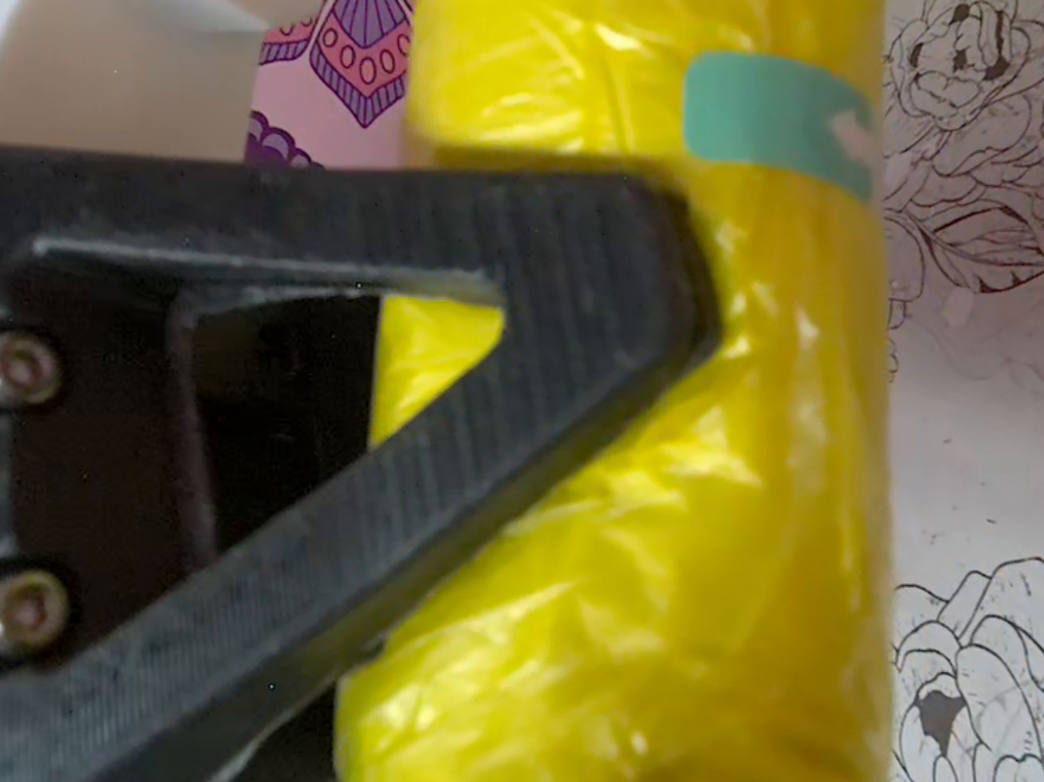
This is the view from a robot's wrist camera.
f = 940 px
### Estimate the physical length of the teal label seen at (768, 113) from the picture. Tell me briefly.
About 19 millimeters, I think.

